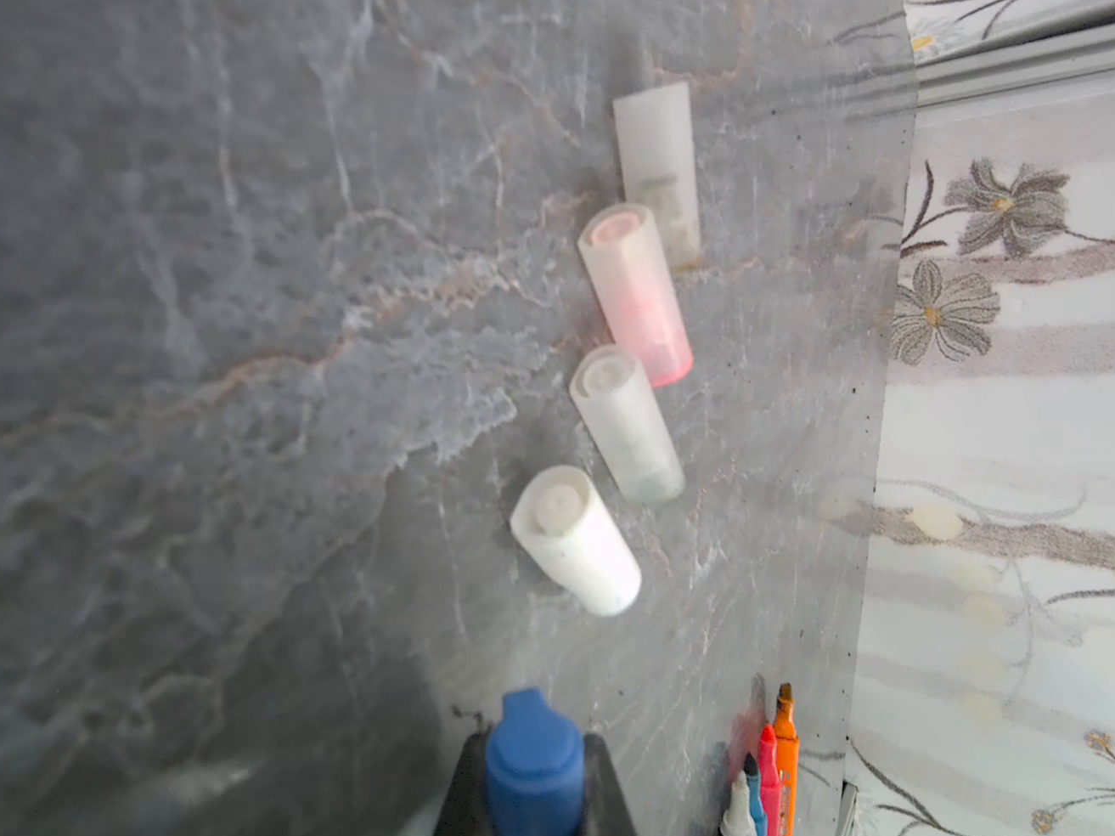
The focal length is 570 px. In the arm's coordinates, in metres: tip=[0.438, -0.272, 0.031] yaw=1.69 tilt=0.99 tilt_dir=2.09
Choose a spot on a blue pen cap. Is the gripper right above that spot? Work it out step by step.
Blue pen cap: pixel (532, 780)
Where the gripper would land: (471, 726)
Offset right in the image ≈ -0.019 m (measured parallel to the ground, though from here the point appears right of the landing spot)
Offset up in the image ≈ 0.013 m (measured parallel to the ground, though from here the point appears below the landing spot)
Image right, in the arm's axes = (cos(yaw), sin(yaw)) = (cos(1.69), sin(1.69)) = (-0.119, 0.993)
Image up, in the arm's axes = (-sin(yaw), cos(yaw)) = (-0.993, -0.119)
Move = offset right · image right + offset up · image up = -0.019 · (-0.119, 0.993) + 0.013 · (-0.993, -0.119) = (-0.011, -0.020) m
New position = tip + move = (0.438, -0.272) + (-0.011, -0.020) = (0.427, -0.292) m
Distance to move = √((-0.011)² + (-0.020)²) = 0.023 m
Lined up (within 0.02 m)? 0.023 ≥ 0.02, so no
